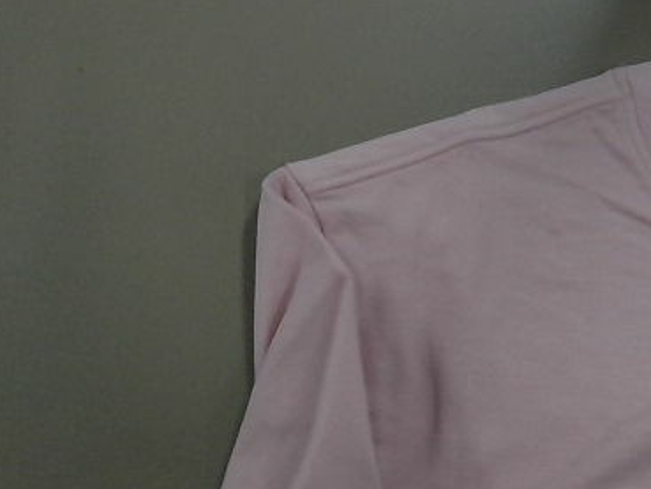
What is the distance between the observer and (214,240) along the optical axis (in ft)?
0.946

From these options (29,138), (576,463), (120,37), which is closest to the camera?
(576,463)

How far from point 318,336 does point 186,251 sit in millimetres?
56

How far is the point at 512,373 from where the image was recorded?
264 mm

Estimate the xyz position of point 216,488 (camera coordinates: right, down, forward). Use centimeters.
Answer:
(-3.3, 7.5, 25.1)

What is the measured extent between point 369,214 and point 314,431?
0.264 feet

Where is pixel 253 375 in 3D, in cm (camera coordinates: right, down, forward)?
(-2.3, 4.2, 26.7)

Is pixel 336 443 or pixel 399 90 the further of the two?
pixel 399 90

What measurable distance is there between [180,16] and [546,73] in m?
0.146

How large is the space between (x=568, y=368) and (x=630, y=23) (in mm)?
149

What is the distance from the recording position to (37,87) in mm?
318

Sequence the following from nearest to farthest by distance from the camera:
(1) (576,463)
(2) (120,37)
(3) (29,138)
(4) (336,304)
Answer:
(1) (576,463) < (4) (336,304) < (3) (29,138) < (2) (120,37)

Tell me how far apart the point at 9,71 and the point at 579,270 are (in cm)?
22.7

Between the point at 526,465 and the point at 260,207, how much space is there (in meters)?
0.125

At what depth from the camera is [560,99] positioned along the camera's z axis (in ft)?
1.022

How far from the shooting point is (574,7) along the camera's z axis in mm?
332

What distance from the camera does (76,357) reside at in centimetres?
27.0

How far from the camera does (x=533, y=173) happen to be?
29.7 cm

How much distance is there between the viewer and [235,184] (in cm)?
29.8

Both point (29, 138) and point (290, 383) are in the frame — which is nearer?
point (290, 383)

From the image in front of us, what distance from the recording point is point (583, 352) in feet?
0.876

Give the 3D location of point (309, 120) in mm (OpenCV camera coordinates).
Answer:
(-6, -46, 310)

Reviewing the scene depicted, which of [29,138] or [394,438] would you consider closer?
[394,438]
